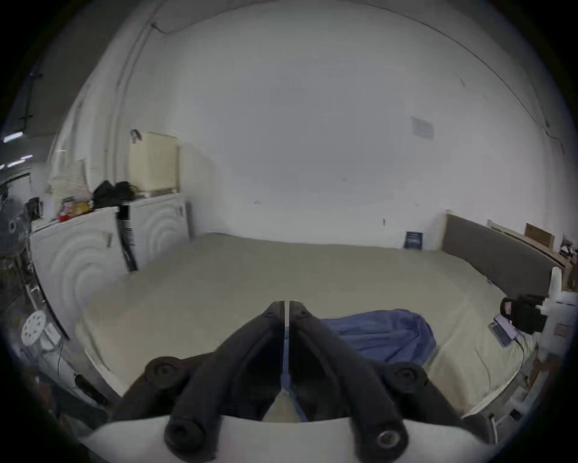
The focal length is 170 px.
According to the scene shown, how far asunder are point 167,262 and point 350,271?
95.9 centimetres

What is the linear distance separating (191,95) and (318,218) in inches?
62.64

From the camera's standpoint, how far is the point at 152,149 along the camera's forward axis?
0.871 metres

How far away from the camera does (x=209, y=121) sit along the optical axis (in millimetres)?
1108

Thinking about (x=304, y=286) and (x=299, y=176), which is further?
(x=299, y=176)

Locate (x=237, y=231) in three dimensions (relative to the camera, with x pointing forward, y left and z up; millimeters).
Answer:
(1325, 417, 8)

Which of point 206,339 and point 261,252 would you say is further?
point 261,252

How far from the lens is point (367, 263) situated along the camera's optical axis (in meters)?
0.882

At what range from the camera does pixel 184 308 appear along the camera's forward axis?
0.471 metres

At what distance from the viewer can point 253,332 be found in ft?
0.242

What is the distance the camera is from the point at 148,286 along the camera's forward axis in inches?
21.22

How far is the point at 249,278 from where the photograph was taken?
2.292 feet

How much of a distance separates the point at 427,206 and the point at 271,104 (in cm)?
144.1

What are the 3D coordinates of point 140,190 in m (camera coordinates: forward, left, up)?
(0.900, 1.073, 0.301)

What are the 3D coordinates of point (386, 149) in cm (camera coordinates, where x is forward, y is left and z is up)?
(101.3, -69.6, 59.7)

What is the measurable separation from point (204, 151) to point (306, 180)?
34.22 inches

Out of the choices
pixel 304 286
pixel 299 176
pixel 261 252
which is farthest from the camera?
pixel 299 176

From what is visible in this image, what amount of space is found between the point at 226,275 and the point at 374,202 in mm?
1066

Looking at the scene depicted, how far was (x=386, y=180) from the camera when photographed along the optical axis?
3.525 feet

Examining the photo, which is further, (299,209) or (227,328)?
(299,209)

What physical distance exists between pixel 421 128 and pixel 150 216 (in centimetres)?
203.2

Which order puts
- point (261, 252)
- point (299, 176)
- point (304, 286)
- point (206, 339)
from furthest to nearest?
point (299, 176)
point (261, 252)
point (304, 286)
point (206, 339)

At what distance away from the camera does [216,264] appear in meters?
0.805
